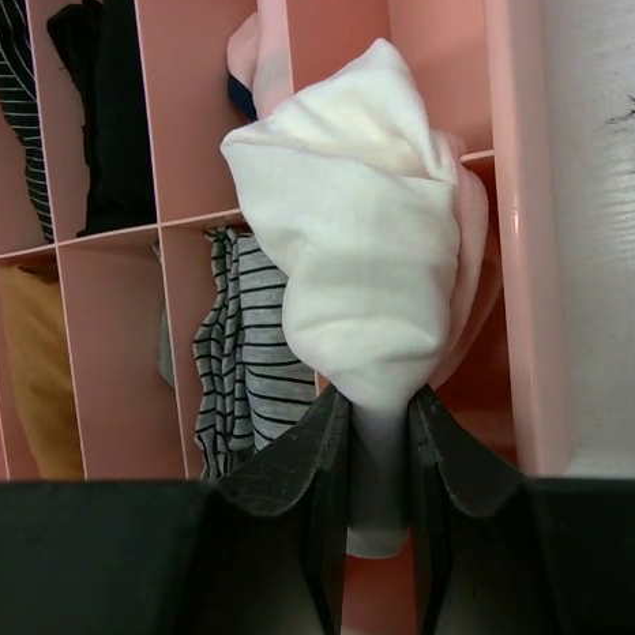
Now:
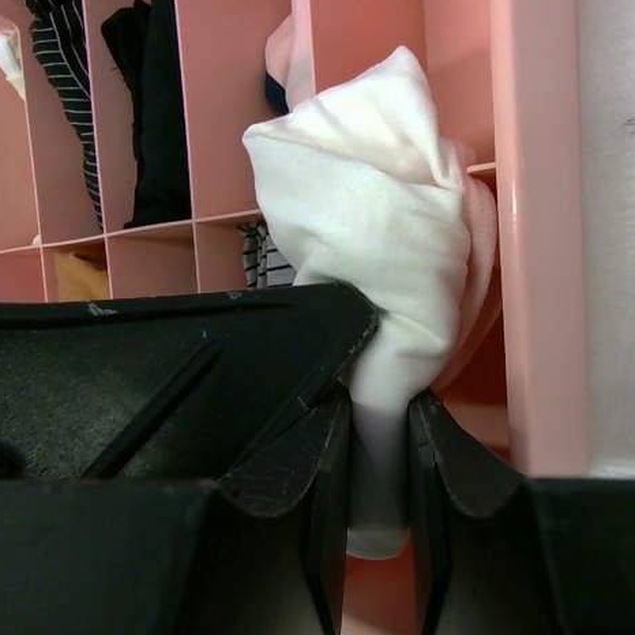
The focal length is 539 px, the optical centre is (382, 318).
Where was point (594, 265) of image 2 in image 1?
[585, 260]
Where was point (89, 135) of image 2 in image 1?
[32, 140]
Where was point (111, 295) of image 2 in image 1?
[63, 308]
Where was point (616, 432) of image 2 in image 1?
[616, 427]
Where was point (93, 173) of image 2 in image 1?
[39, 180]
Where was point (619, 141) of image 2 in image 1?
[603, 138]
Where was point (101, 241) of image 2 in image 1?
[51, 252]
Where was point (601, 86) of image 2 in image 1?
[583, 86]
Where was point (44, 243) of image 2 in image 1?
out of view
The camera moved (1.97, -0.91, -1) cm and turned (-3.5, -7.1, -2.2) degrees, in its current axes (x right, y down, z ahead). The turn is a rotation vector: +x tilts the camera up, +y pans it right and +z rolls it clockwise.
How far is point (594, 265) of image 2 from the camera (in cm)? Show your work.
In image 1: (585, 260)
Lens distortion: small
Corrected for the turn = (585, 260) rotated by (3.5, 7.1, 2.2) degrees = (670, 232)
Disparity in x = 670 − 594 = 76 px
Pixels from centre = 670 − 382 = 288 px
Depth = (focal length × move right − pixels from centre × move ahead) / disparity = (539 × 1.97 − 288 × (-1)) / 76 = (1061.83 − (-288)) / 76 = 1349.83 / 76 = 17.8 cm
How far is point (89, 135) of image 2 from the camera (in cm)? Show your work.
In image 1: (32, 140)
Lens distortion: small
Corrected for the turn = (32, 140) rotated by (3.5, 7.1, 2.2) degrees = (121, 105)
Disparity in x = 121 − 89 = 32 px
Pixels from centre = 121 − 382 = -261 px
Depth = (focal length × move right − pixels from centre × move ahead) / disparity = (539 × 1.97 − (-261) × (-1)) / 32 = (1061.83 − 261) / 32 = 800.83 / 32 = 25.0 cm
